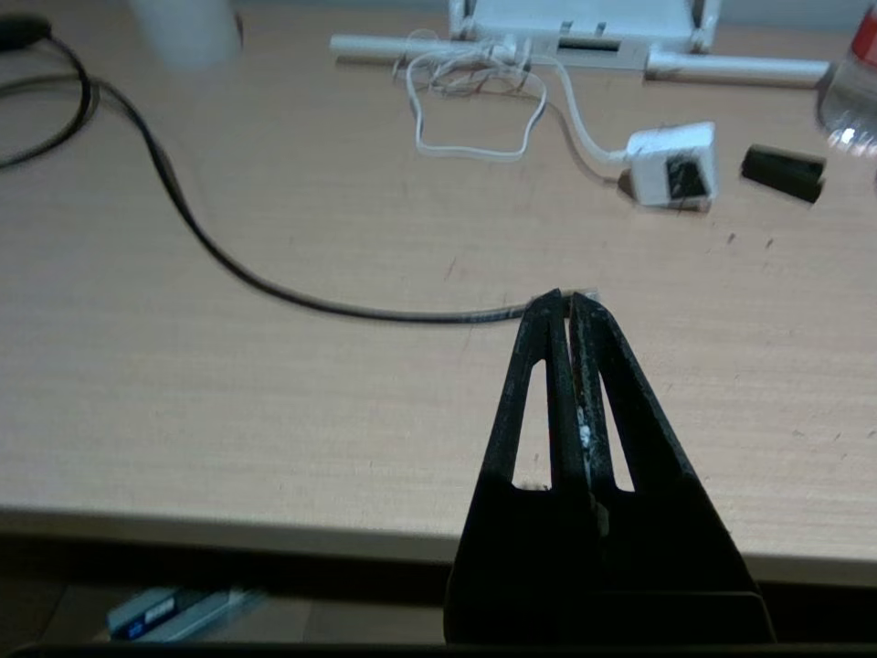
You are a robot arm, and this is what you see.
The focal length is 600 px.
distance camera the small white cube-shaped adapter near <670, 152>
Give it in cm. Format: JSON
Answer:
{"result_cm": 40}
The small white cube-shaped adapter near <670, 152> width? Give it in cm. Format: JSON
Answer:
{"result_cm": 6}
